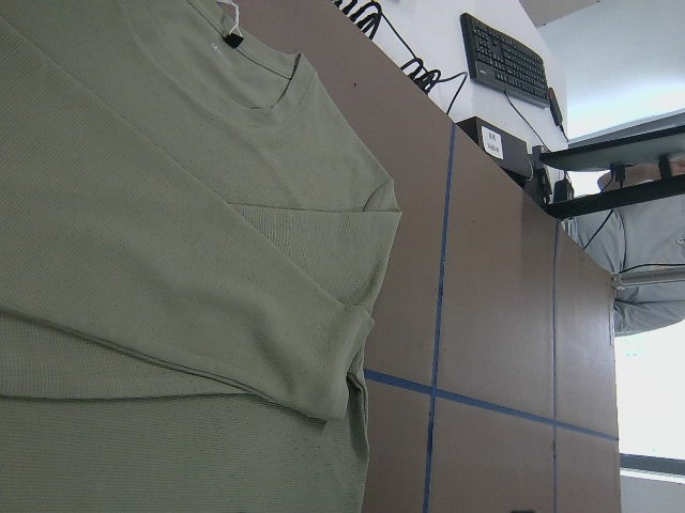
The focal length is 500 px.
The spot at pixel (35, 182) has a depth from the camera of 32 cm.
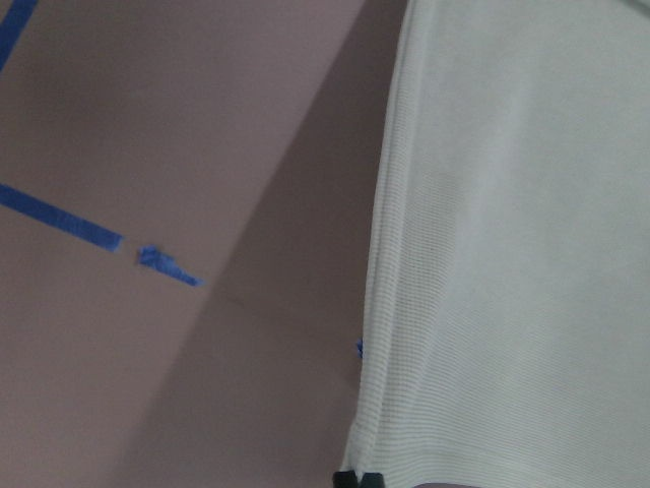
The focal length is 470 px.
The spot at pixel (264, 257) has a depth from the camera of 29 cm.
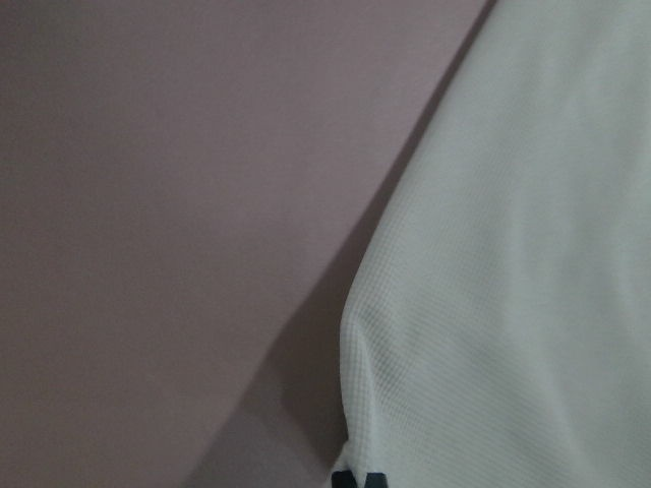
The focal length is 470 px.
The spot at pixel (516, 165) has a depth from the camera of 21 cm.
